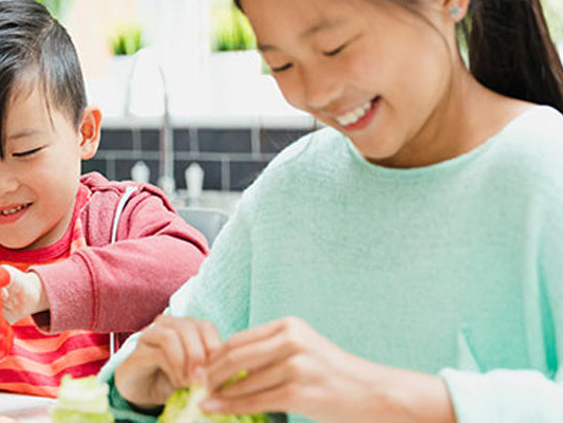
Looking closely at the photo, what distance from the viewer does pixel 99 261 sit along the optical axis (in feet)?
5.12

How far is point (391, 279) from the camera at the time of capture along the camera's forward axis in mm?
1335

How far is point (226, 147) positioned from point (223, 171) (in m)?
0.07

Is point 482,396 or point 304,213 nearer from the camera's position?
point 482,396

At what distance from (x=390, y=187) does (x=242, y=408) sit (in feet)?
1.41

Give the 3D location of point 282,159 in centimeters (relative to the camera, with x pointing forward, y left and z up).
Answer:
(150, 0, 6)

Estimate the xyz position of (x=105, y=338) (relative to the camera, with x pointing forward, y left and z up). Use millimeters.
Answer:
(1723, 256, -185)

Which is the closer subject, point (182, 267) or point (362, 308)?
point (362, 308)

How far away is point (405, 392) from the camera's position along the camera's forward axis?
1.03 meters

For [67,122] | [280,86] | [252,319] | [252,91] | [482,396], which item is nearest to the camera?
[482,396]

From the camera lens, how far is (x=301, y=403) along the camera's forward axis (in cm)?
100

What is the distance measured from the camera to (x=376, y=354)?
1.34 meters

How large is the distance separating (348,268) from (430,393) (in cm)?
36

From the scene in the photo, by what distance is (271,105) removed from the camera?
3383 mm

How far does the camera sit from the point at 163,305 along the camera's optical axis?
1.63 metres

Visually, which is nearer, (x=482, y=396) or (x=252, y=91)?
(x=482, y=396)

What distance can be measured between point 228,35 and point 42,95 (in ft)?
5.83

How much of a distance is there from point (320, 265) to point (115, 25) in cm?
237

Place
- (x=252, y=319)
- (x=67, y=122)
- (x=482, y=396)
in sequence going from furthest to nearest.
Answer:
(x=67, y=122) > (x=252, y=319) > (x=482, y=396)

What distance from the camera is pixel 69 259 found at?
1.56m

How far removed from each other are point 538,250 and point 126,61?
96.6 inches

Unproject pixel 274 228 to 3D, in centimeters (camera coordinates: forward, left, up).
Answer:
(145, 1, -2)

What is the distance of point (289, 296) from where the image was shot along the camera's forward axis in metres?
1.42
